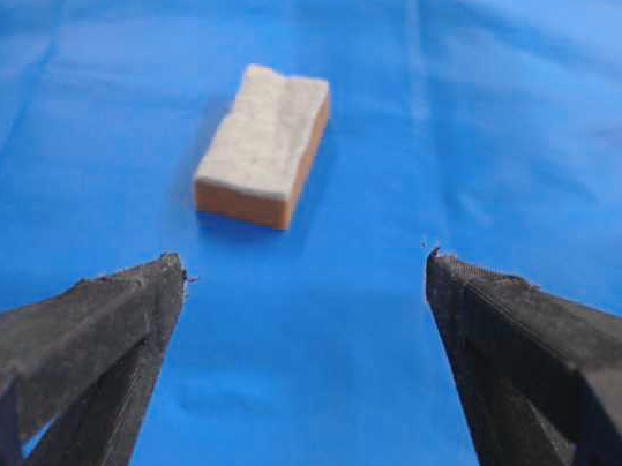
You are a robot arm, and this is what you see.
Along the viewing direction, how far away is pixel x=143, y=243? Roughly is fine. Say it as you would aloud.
four hundred thirteen millimetres
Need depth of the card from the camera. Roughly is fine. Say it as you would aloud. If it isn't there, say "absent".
absent
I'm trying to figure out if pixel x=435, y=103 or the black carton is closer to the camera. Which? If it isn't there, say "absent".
absent
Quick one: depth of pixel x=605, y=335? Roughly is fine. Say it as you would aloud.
one hundred six millimetres
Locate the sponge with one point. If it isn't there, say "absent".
x=264, y=143
